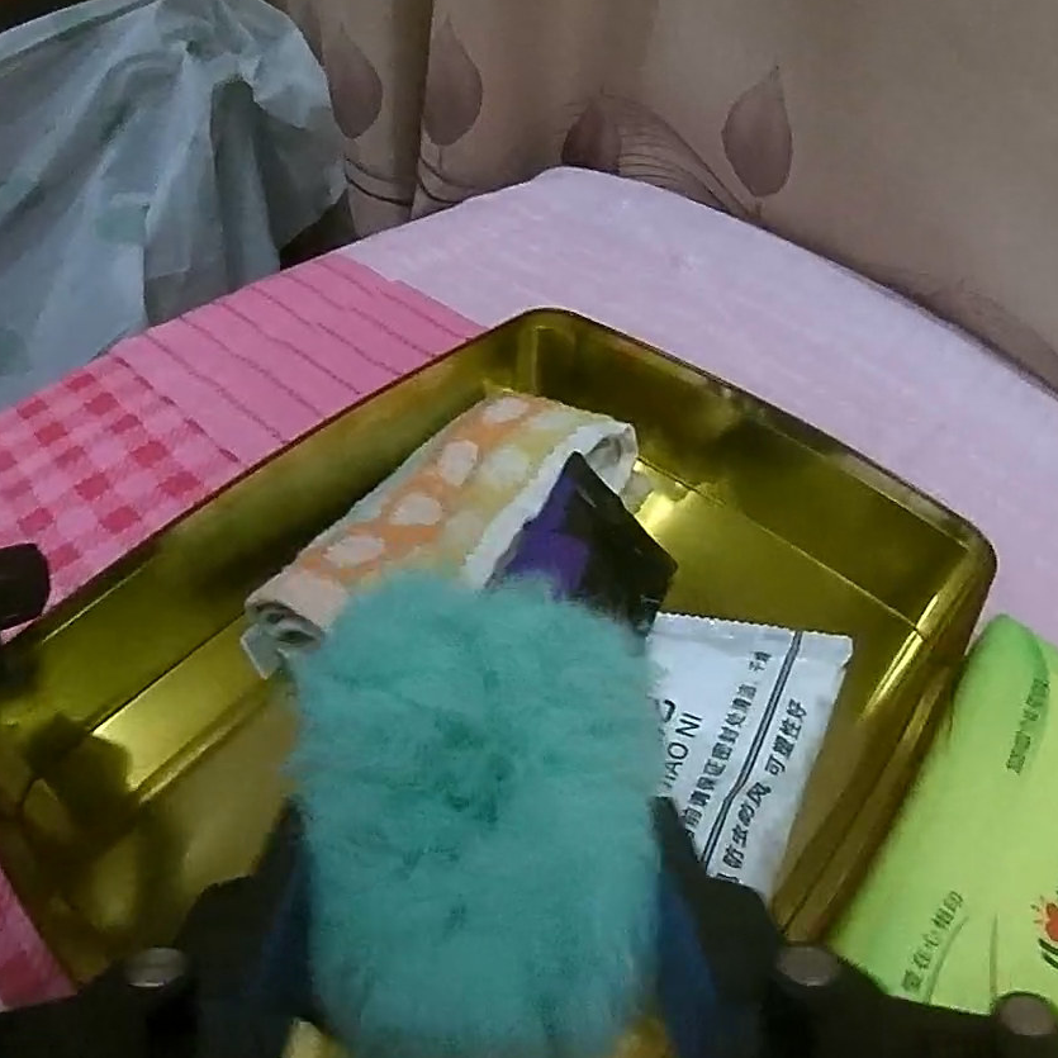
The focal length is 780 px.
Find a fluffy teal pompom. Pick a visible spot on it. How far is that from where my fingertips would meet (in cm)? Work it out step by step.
Where the fingertips would meet: at (484, 831), depth ≈ 12.9 cm
Fluffy teal pompom: at (479, 739), depth ≈ 11.3 cm
Forward = object depth - fingertip depth = 11.3 - 12.9 = -1.6 cm
Right of the fingertips ≈ -0.1 cm
Down from the fingertips ≈ -1.9 cm
Straight-line distance = √(forward² + right² + down²) = √((-1.6)² + (-0.1)² + (-1.9)²) = 2.5 cm
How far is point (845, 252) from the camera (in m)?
0.387
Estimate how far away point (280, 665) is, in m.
0.215
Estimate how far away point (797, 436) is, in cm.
22.2
